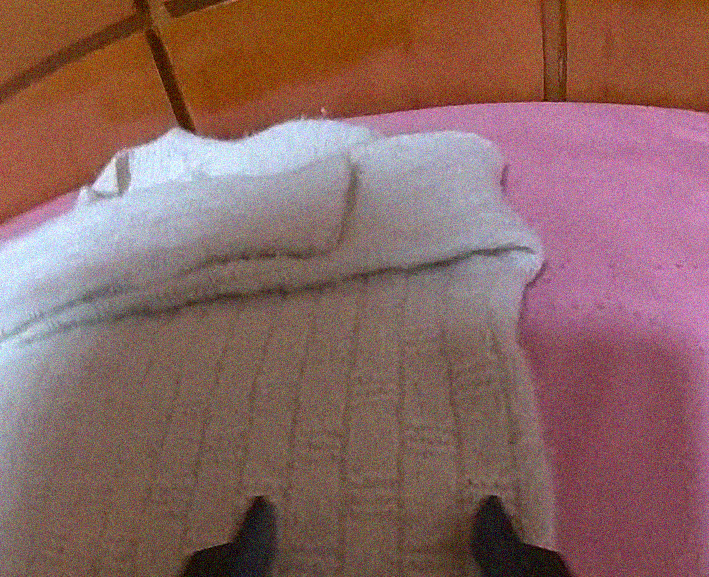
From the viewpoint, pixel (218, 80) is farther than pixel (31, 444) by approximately 29.1 cm.
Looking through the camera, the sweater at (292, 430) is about 14.2 cm away.
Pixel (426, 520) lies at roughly 11.2 cm from the camera.
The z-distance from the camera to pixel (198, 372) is 17.2 cm.
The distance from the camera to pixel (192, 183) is 29.0 cm.
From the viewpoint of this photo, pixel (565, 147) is 33.2 cm away.
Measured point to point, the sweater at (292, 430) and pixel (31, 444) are 11.8 cm apart.
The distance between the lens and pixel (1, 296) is 25.3 cm.
